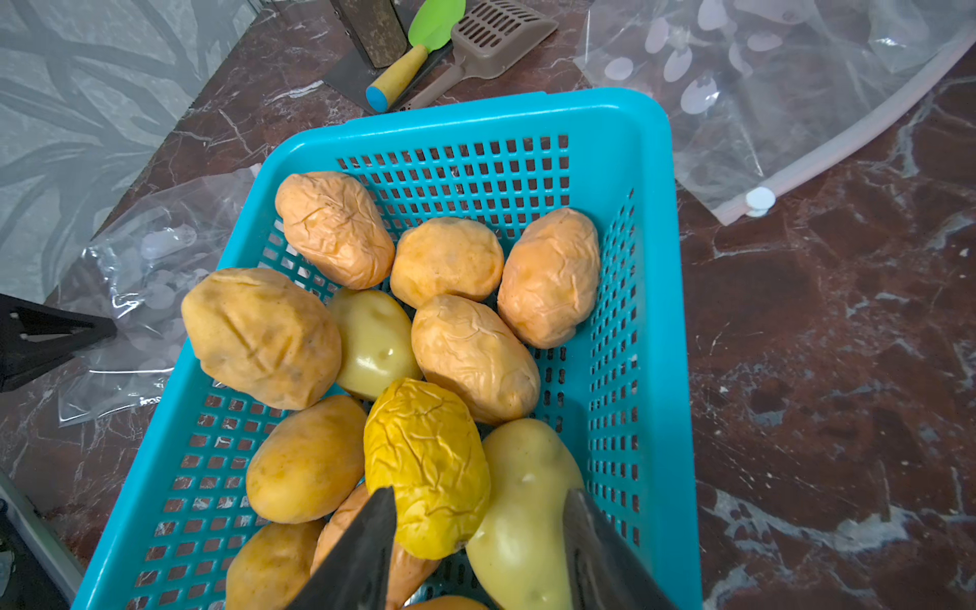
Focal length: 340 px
Range to the teal basket at column 496, row 161 (cm)? Number only.
22.7
In this wrist-cam shot, is the teal basket at column 496, row 161 on the left or the right side of the fingers?
right
Along the gripper frame's vertical axis, how far is the teal basket at column 496, row 161 from where the gripper points (cm)?
6.7 up
